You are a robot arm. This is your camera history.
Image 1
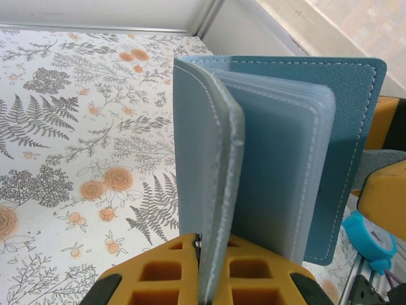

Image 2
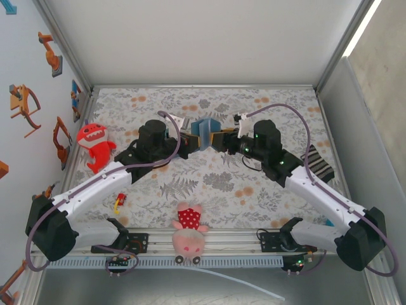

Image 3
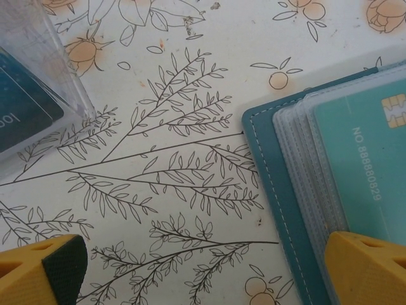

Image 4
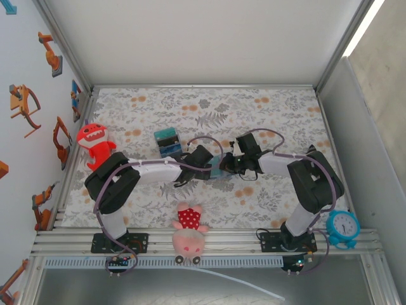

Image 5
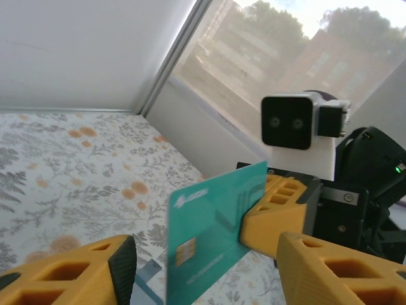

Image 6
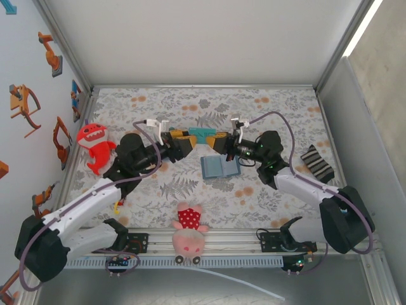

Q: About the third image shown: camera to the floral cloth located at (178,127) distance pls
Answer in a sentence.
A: I'd say 11.0 cm.
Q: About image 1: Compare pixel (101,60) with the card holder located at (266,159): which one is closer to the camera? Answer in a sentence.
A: That's the card holder located at (266,159).
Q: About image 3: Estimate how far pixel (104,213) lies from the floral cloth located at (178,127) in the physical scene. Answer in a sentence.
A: That's roughly 4.9 cm.
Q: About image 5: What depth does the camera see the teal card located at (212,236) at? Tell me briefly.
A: Somewhere near 11.0 cm.
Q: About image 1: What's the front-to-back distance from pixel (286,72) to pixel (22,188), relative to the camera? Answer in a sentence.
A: Pixel (22,188) is 18.6 cm farther back.
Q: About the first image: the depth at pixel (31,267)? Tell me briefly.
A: Roughly 25.7 cm from the viewpoint.
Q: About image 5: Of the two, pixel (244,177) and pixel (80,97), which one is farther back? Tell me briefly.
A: Pixel (80,97), by depth.
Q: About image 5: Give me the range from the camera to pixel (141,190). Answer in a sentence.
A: It's 56.2 cm away.
